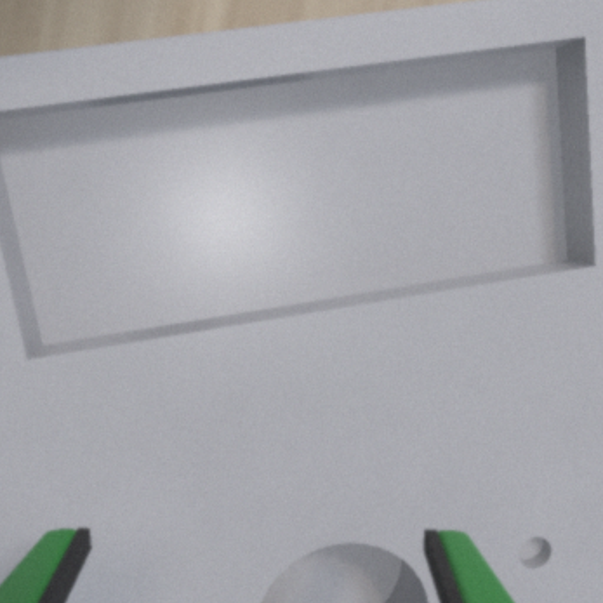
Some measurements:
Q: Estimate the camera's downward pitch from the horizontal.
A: 77°.
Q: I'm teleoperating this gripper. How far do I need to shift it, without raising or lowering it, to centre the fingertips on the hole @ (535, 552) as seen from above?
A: 0.073 m.
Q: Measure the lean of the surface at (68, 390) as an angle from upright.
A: 90°.
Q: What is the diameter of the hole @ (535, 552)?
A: 0.008 m.
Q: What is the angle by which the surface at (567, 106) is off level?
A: 89°.
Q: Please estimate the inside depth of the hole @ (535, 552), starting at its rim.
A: 0.004 m.
